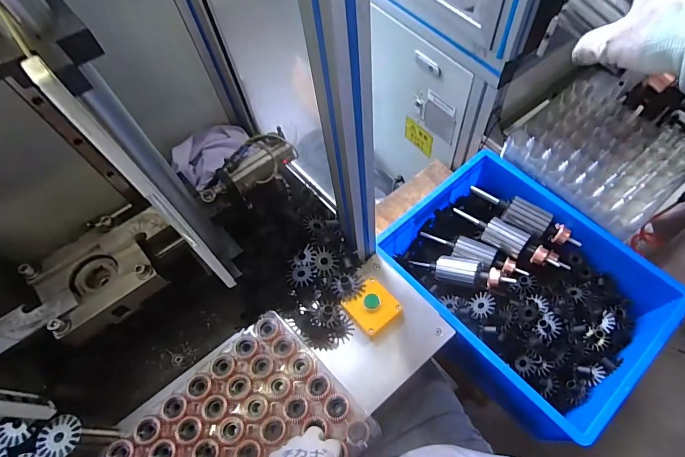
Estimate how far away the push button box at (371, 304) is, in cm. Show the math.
Opposite edges: (363, 283), (396, 319)
True size ≈ 8.1 cm
Size in the image = √((396 − 363)² + (319 − 283)²) = 49 px
Focal length ≈ 370 px
Depth = focal length × true size ÷ size in the image = 370 × 8.1 ÷ 49 = 61.2 cm
